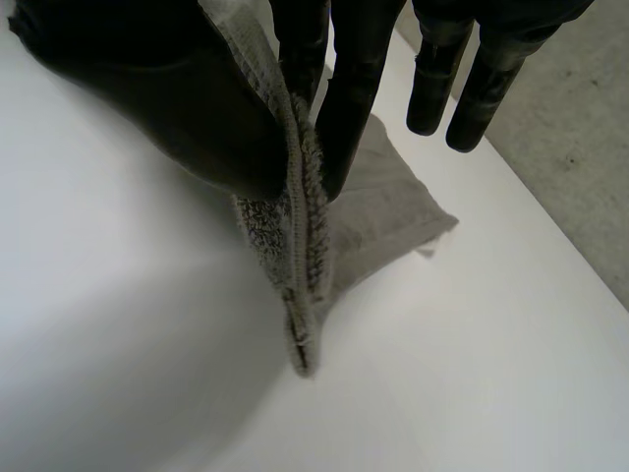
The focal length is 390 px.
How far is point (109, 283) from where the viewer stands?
0.260 meters

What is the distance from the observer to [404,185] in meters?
0.454

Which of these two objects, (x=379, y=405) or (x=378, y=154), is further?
(x=378, y=154)

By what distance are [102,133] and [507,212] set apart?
0.523m

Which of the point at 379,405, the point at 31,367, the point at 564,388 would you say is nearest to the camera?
the point at 31,367

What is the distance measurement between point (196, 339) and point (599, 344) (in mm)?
510

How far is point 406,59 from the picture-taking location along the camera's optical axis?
70.7 centimetres

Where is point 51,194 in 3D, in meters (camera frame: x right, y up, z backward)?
(-0.184, 0.027, -0.273)

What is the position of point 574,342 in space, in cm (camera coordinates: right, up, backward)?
(32.1, -13.4, -46.8)

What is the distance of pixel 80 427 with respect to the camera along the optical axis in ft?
0.701

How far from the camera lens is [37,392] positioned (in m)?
0.215

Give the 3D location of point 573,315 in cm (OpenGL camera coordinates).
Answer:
(34.2, -10.7, -50.0)

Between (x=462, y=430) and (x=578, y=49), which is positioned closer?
(x=462, y=430)

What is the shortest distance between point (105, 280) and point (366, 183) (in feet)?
0.889

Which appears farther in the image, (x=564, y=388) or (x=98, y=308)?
(x=564, y=388)

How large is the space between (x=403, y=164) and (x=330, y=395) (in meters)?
0.294

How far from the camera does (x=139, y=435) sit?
224mm

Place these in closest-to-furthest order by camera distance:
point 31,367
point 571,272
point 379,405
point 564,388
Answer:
point 31,367 → point 379,405 → point 564,388 → point 571,272

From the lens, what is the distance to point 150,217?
0.965 feet

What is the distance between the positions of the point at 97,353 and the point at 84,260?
0.215ft

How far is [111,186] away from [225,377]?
16.6 cm

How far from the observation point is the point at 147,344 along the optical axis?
0.251 meters

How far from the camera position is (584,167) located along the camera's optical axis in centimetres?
60.8
